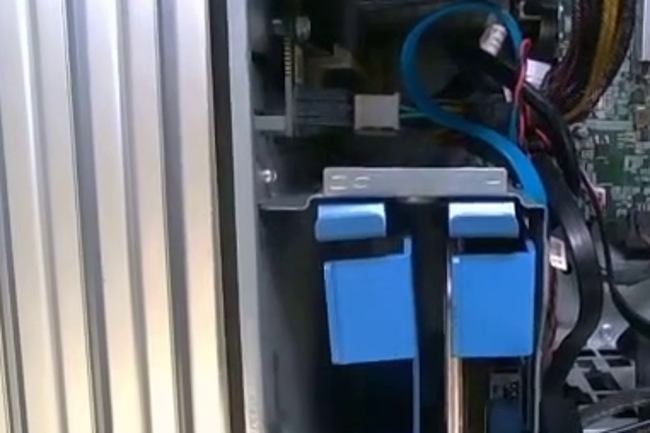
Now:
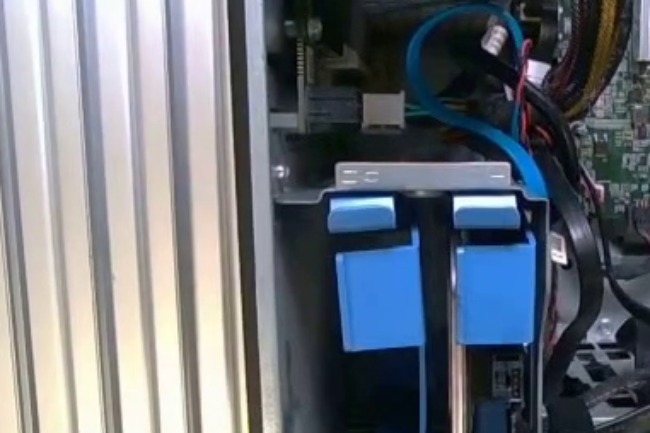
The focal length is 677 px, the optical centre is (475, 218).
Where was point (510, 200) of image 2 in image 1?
[508, 207]
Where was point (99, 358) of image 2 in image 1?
[90, 363]
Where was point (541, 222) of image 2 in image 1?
[539, 229]
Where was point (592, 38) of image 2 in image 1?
[593, 37]
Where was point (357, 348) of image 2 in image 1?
[347, 361]
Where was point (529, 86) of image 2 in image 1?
[528, 87]
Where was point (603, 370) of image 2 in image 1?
[603, 378]
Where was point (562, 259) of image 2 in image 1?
[561, 265]
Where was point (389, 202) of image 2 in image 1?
[380, 209]
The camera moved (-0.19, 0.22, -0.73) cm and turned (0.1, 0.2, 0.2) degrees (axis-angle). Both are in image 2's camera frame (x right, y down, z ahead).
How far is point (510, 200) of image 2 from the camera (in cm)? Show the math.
In image 1: (508, 207)
Lens distortion: small
Corrected for the turn = (508, 207) rotated by (-0.1, -0.2, -0.2) degrees = (506, 208)
Disparity in y = 208 - 200 = 8 px, too small to triangulate
Estimated depth ≈ 17.1 cm
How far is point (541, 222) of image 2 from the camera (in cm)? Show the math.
In image 1: (539, 229)
Lens distortion: small
Corrected for the turn = (539, 229) rotated by (-0.1, -0.2, -0.2) degrees = (537, 230)
Disparity in y = 230 - 222 = 8 px, too small to triangulate
Estimated depth ≈ 17.6 cm
